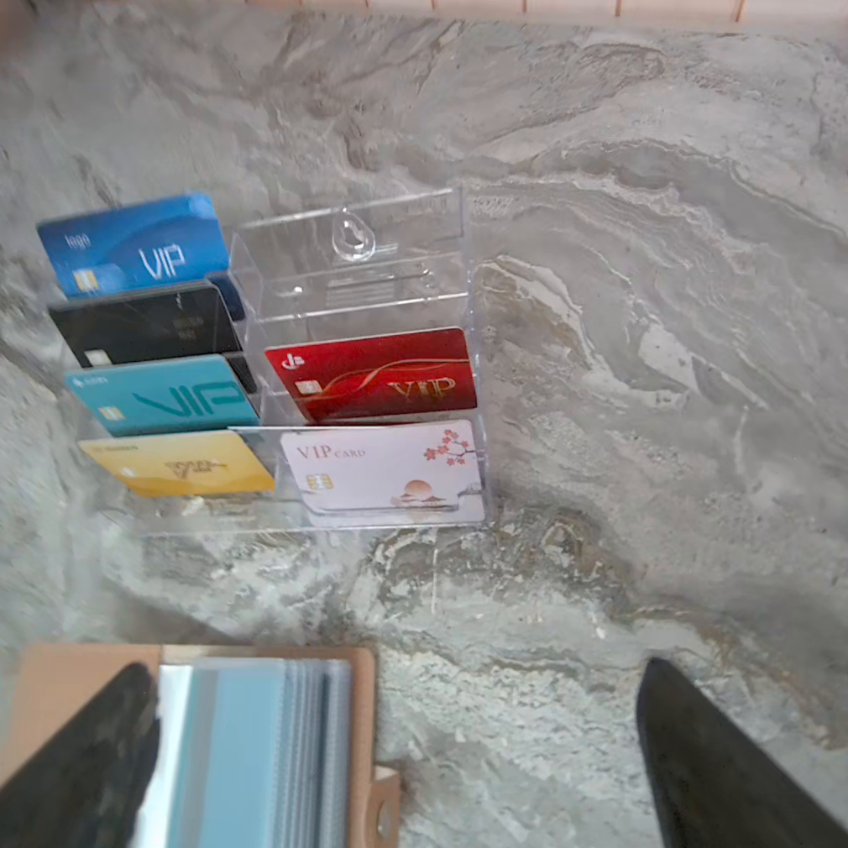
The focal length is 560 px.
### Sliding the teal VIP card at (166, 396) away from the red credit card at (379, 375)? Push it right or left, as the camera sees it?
left

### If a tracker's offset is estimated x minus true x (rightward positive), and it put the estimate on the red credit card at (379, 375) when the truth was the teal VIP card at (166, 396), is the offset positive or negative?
positive

